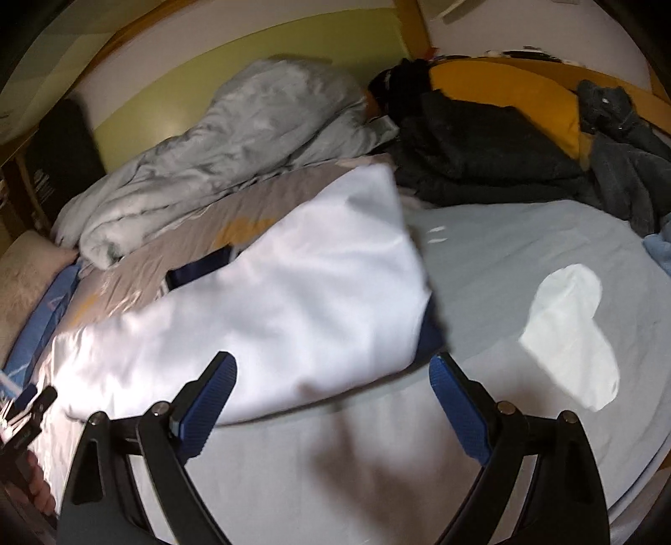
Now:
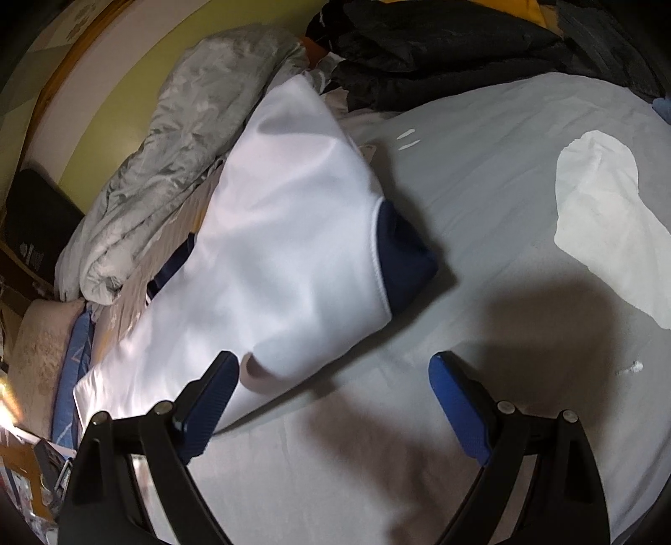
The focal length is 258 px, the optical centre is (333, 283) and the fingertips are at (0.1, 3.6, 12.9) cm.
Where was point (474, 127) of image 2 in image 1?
[489, 240]
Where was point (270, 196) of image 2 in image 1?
[337, 254]
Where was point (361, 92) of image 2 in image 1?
[412, 179]
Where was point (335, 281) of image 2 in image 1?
[387, 337]
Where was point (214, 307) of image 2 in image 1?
[265, 323]
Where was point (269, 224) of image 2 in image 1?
[332, 276]
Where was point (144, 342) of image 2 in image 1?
[157, 325]
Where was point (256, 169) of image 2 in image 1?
[332, 228]
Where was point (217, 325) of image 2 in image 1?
[269, 339]
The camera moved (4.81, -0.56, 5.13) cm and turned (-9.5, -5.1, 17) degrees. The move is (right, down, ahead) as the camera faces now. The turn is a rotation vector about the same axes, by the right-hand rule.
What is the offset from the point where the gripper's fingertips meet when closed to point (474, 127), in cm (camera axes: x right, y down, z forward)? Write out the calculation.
Same point in image 1: (489, 240)
Lens distortion: too large to triangulate
Depth by eye ≈ 16.1 cm
Right of the camera ≈ 11.8 cm
Down from the camera ≈ -13.0 cm
From the fingertips = (right, down, depth) - fingertips = (11.8, -13.0, 16.1) - (0.1, 3.6, 12.9) = (11.7, -16.6, 3.2) cm
Between the fingers? no
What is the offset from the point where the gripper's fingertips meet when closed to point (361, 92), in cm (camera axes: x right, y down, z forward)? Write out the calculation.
Same point in image 1: (412, 179)
Lens distortion: large, but it mostly cancels out here
Corrected for the turn = (412, 179) rotated by (9.5, 5.1, -17) degrees = (401, 96)
Disparity in x = 401 - 361 = 40 px
Pixels from centre = 401 - 333 = 68 px
Depth = (focal length · move right - pixels from centre · move ahead) / disparity = (258 · 4.81 - 68 · 5.13) / 40 = (1240.98 - 348.84) / 40 = 892.14 / 40 = 22.3 cm
Right of the camera ≈ 3.1 cm
Down from the camera ≈ -20.8 cm
From the fingertips = (right, down, depth) - fingertips = (3.1, -20.8, 22.3) - (0.1, 3.6, 12.9) = (3.0, -24.4, 9.4) cm
Between the fingers? no
